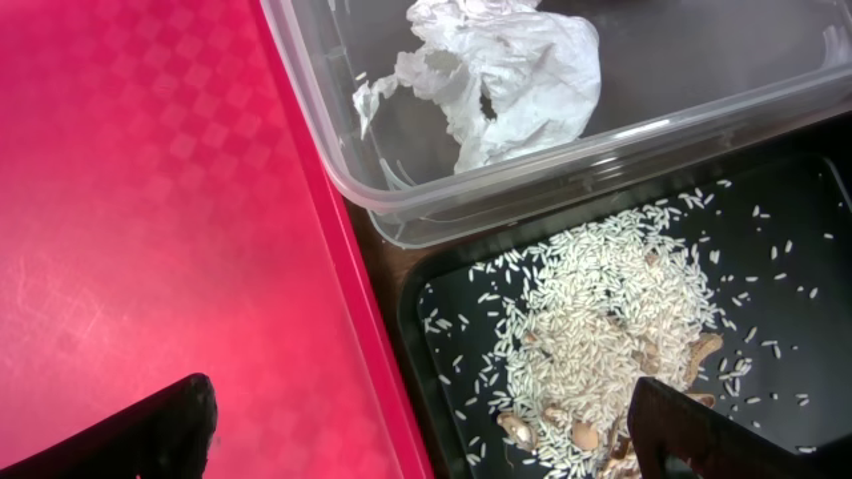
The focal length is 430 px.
* **the black tray @ <799, 228> depth (from camera) (millimeters):** 233
* **the flat red tray @ <159, 200> depth (from camera) (millimeters):** 223
* **the white paper wad depth (from camera) (millimeters):** 179
* **vertical end effector jog to the white paper wad in wrist frame (millimeters):** 59 up
* **side shift to align with the white paper wad (millimeters):** 29 right
* **fingertip-to-flat red tray @ <159, 200> lateral offset (millimeters):** 137 left
* **the black tray @ <799, 228> side relative to gripper (left/right):** right
